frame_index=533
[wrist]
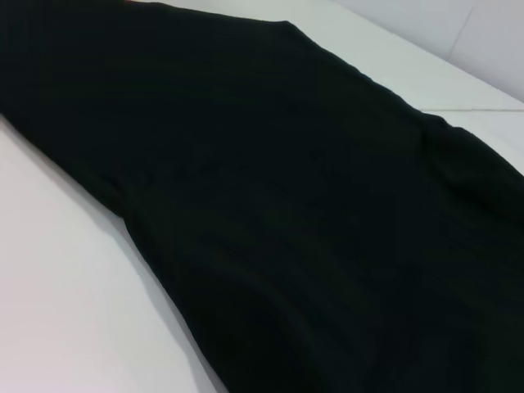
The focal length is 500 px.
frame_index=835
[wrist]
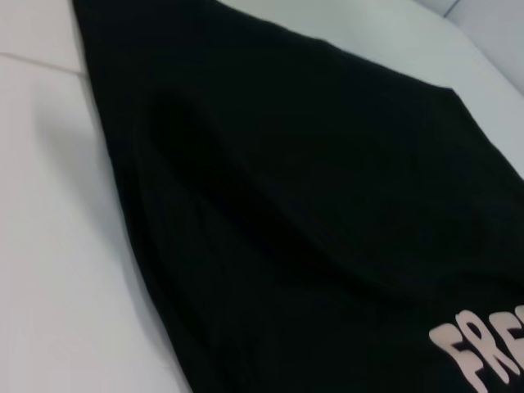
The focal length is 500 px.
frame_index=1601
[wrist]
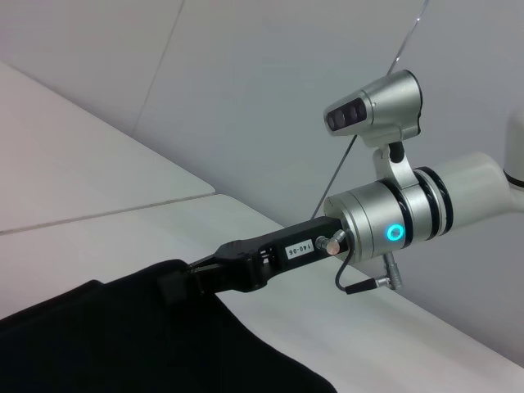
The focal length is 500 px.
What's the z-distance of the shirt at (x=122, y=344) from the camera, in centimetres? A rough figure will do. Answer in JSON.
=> {"result_cm": 37}
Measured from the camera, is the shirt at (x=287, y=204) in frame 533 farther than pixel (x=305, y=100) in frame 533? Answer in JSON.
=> {"result": false}
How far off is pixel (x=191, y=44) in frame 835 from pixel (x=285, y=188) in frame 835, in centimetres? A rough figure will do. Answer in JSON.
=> {"result_cm": 15}
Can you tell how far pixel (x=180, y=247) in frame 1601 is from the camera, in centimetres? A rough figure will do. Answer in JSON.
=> {"result_cm": 60}
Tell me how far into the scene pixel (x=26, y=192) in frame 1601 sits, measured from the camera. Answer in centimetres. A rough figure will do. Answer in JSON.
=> {"result_cm": 55}
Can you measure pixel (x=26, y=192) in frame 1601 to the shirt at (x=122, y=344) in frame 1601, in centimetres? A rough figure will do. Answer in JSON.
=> {"result_cm": 27}
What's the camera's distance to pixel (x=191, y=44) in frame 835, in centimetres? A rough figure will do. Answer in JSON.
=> {"result_cm": 39}
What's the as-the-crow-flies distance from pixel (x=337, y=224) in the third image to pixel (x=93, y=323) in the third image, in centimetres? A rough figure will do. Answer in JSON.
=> {"result_cm": 21}
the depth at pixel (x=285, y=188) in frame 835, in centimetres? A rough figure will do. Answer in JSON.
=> {"result_cm": 33}
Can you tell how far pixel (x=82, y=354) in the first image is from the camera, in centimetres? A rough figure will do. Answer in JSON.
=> {"result_cm": 22}
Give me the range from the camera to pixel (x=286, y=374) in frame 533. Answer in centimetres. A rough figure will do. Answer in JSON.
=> {"result_cm": 24}
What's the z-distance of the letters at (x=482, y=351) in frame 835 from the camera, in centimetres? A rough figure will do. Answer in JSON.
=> {"result_cm": 32}
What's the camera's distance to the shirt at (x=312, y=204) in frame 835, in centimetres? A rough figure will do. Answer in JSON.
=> {"result_cm": 33}
